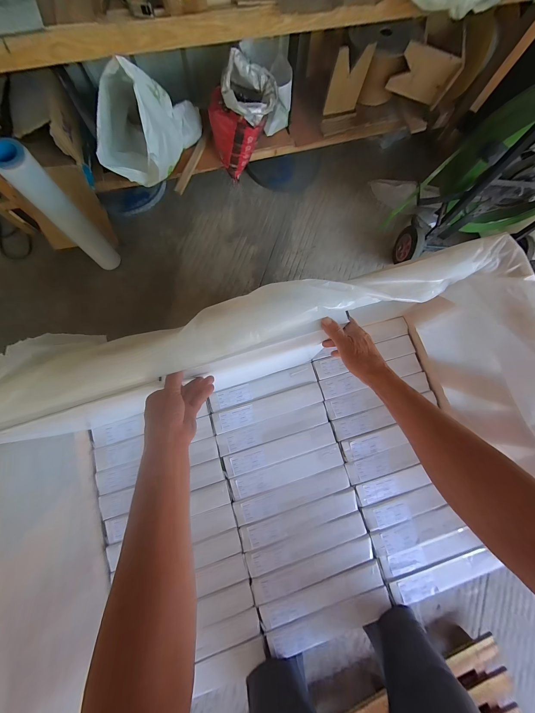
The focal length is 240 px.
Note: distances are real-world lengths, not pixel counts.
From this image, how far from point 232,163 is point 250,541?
144.7 centimetres

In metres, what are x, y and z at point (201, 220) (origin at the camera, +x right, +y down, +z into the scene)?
(-0.355, -0.733, 1.302)

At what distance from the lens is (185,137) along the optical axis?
1083 mm

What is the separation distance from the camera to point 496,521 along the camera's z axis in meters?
0.259

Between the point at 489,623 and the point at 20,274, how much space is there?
8.919 feet

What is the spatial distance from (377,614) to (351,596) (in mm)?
67

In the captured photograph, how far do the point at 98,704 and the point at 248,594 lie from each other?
0.516 meters

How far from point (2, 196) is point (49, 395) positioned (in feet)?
4.197

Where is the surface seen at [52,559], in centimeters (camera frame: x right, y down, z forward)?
(-42.8, 40.4, 48.2)

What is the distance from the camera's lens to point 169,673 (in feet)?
0.704

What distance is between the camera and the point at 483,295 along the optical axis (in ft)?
1.505

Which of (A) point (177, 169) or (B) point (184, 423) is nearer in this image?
(B) point (184, 423)

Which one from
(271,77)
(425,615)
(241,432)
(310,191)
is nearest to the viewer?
(241,432)

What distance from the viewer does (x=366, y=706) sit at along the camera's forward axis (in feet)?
2.933

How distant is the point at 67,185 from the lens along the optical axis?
0.873m

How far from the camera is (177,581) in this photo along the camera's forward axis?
0.832 ft

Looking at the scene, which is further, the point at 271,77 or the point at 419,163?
the point at 419,163

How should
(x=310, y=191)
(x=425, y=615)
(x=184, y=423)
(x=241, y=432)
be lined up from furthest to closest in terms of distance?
(x=310, y=191) > (x=425, y=615) > (x=241, y=432) > (x=184, y=423)

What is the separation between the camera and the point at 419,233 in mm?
1120

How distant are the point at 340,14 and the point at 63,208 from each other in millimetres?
1141

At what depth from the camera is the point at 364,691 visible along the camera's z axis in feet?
3.174

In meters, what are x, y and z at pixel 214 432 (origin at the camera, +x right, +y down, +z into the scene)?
(-0.147, 0.209, 0.671)
